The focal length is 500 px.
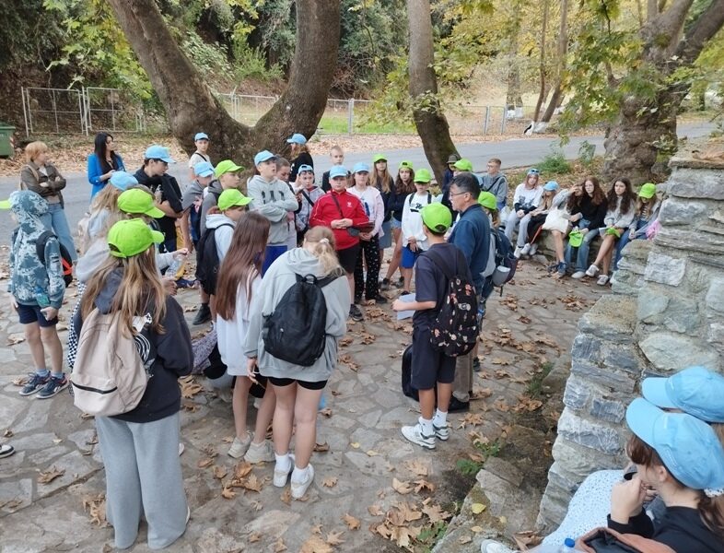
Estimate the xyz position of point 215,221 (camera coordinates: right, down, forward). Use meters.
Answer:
(-1.32, -0.49, 4.52)

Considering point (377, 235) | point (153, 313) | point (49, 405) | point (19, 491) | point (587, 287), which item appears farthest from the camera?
point (587, 287)

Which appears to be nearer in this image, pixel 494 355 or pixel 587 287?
pixel 494 355

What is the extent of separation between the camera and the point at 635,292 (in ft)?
17.5

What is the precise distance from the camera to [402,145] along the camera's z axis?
2478 centimetres

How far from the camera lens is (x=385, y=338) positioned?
6332 mm

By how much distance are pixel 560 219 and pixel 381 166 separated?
3.89 metres

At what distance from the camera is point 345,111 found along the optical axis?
88.8 feet

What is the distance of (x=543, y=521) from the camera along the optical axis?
329 centimetres

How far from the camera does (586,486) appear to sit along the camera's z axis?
110 inches

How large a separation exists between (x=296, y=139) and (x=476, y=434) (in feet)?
15.9

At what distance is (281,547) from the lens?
3238 mm

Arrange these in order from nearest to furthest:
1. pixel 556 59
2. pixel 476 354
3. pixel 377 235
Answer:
pixel 476 354 < pixel 377 235 < pixel 556 59

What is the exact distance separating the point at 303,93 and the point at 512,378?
555cm

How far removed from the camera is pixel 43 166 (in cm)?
671

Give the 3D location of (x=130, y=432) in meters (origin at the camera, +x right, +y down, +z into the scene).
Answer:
(-1.40, 0.94, 3.03)

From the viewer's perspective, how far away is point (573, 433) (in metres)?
3.14

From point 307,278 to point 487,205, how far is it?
104 inches

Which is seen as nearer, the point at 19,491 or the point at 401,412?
the point at 19,491

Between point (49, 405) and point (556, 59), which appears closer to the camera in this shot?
point (49, 405)

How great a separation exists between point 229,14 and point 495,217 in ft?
85.0

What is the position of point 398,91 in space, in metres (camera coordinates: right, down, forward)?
(0.78, -3.96, 10.77)

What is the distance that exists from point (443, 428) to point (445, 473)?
439 millimetres
